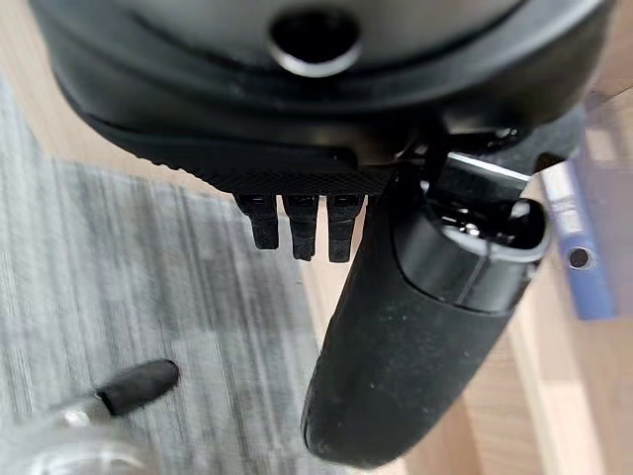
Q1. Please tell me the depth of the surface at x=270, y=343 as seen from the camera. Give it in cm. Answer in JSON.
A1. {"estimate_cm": 63.6}

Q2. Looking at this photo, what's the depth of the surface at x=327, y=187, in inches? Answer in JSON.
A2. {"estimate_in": 3.5}

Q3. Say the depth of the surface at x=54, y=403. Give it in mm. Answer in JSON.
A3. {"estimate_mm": 456}

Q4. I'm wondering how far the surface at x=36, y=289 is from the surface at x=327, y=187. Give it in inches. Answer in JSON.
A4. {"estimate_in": 24.5}

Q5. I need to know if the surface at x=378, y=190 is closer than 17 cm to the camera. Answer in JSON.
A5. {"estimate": true}

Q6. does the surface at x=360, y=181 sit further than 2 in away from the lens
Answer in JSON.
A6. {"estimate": true}

